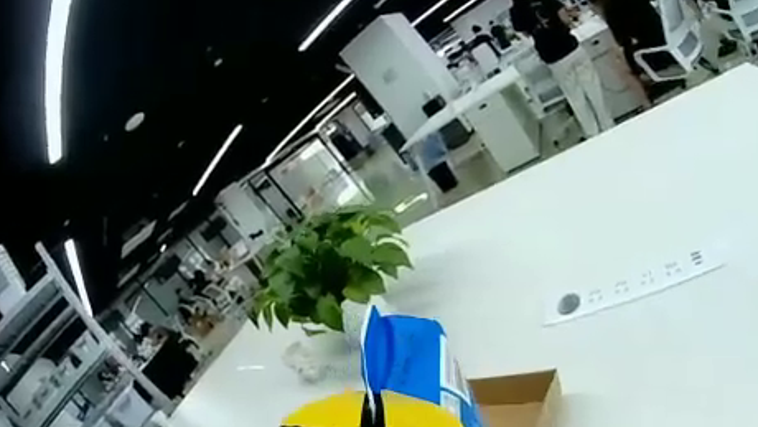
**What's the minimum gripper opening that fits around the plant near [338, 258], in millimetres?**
It measures about 193 millimetres.

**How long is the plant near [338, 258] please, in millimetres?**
Looks like 327 millimetres.

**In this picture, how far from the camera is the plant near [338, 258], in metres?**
Close to 0.698 metres.

